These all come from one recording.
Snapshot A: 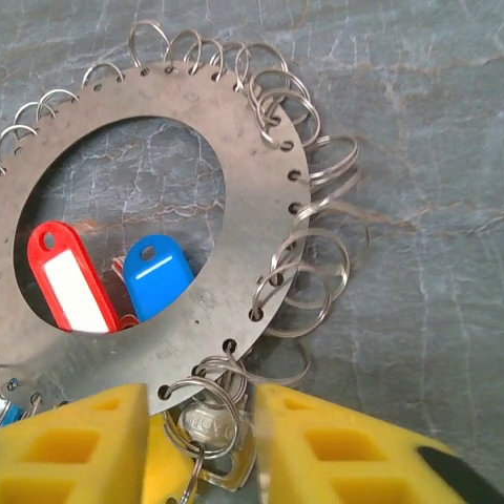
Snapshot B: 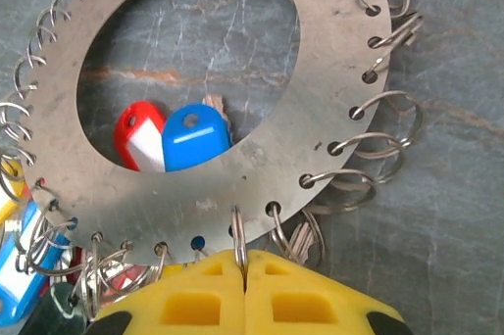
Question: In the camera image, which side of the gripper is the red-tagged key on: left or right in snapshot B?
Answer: left

